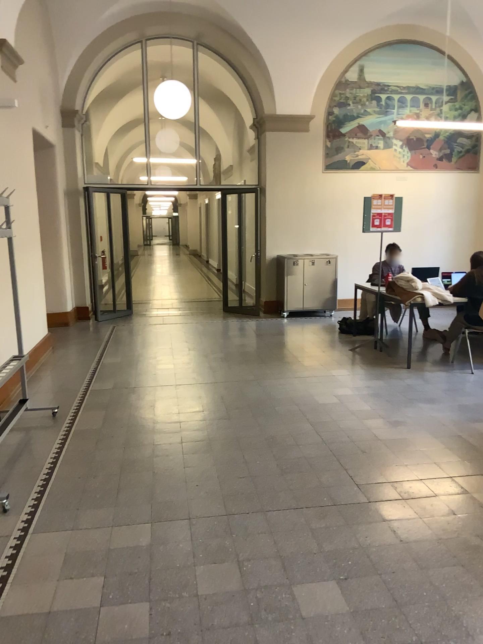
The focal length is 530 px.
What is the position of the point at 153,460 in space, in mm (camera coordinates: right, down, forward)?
(-569, 952, 3492)

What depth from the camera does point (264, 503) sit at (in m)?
2.96

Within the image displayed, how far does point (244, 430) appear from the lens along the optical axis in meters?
4.00

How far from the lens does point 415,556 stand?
2469 mm

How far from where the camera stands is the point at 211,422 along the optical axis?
4148mm

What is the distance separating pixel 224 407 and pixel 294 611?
2387 mm

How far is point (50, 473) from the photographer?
3.30 metres

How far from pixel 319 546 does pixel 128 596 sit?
0.91 metres

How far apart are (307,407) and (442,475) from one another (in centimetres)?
140

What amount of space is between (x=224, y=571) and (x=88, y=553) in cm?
66

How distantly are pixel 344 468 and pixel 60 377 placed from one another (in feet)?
9.37

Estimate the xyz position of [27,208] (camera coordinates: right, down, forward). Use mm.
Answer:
(-1650, -823, 4137)

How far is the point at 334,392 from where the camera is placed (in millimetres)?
4793

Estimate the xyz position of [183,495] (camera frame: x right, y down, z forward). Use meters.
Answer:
(-0.32, 1.03, 3.05)

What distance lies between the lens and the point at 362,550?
2512 mm

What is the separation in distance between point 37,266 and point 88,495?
209cm

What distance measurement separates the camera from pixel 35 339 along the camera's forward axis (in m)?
4.55

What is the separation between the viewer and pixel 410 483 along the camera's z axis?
10.3ft

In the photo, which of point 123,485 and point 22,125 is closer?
point 123,485
